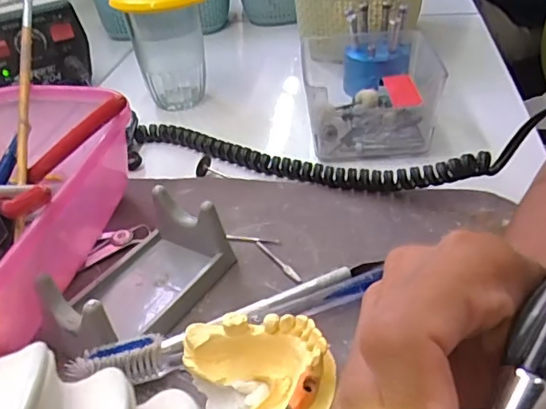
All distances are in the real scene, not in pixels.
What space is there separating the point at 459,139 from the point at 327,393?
27.0 cm

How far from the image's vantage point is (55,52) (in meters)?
0.526

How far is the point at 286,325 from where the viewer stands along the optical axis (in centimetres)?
22.5

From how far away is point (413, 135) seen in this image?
0.404m

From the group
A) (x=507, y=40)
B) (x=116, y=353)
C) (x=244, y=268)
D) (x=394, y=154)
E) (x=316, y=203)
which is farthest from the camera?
(x=507, y=40)

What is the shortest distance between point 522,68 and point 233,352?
127.3 centimetres

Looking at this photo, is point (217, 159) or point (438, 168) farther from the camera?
point (217, 159)

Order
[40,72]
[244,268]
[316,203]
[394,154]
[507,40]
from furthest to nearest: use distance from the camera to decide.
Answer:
[507,40], [40,72], [394,154], [316,203], [244,268]

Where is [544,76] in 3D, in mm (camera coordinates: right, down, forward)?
(653, -308, 1308)

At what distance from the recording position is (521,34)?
4.195 feet

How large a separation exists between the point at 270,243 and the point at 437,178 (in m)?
0.110

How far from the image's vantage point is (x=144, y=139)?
17.42 inches

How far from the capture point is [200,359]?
23.1cm

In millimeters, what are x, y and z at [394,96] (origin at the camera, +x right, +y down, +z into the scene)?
(87, -78, 391)

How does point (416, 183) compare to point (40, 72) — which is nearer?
point (416, 183)

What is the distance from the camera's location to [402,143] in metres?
0.398

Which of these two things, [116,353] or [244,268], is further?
[244,268]

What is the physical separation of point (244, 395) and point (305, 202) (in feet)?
0.522

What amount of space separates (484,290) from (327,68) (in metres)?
0.328

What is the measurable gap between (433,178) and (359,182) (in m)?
0.049

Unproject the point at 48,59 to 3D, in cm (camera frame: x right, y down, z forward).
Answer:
(-21.6, -13.9, 52.4)

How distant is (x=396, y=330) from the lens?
0.134m

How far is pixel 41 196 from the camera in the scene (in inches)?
10.26
